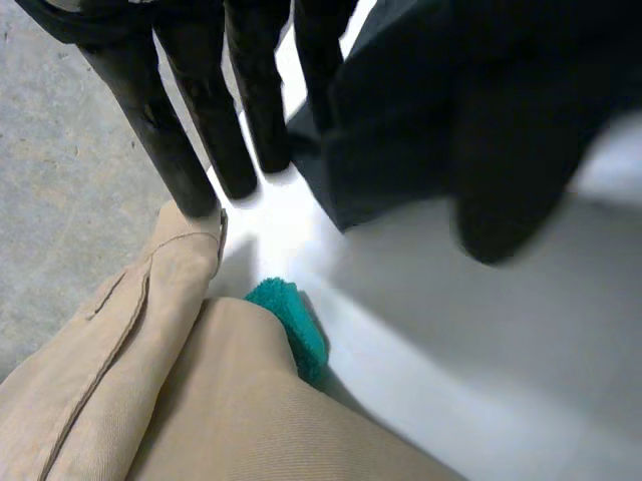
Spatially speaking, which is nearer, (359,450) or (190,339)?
(359,450)

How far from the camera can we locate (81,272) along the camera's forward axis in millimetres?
529

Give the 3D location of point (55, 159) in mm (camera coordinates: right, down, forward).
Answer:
(-330, -104, 483)

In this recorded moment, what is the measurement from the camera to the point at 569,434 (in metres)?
0.10

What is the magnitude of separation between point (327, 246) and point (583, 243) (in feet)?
0.43

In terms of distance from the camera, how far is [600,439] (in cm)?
9.8

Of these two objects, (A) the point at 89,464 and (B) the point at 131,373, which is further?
(B) the point at 131,373

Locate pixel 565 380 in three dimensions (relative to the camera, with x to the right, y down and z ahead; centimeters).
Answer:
(6.8, 3.8, 10.9)

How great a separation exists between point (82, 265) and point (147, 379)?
1.437 feet

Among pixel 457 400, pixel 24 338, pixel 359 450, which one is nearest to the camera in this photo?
pixel 359 450

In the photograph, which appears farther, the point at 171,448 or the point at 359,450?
the point at 171,448

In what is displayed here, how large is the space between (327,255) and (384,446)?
0.13 meters

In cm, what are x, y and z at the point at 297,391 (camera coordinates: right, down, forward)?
(-0.7, 4.4, 11.8)

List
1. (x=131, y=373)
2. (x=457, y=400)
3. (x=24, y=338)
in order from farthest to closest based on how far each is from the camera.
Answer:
(x=24, y=338), (x=131, y=373), (x=457, y=400)

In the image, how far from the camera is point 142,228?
1.804 ft

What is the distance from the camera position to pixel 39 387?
19.2 cm

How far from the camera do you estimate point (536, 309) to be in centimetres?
12.4

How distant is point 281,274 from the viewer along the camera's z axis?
0.25 metres

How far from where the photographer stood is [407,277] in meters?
0.17

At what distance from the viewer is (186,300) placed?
201mm
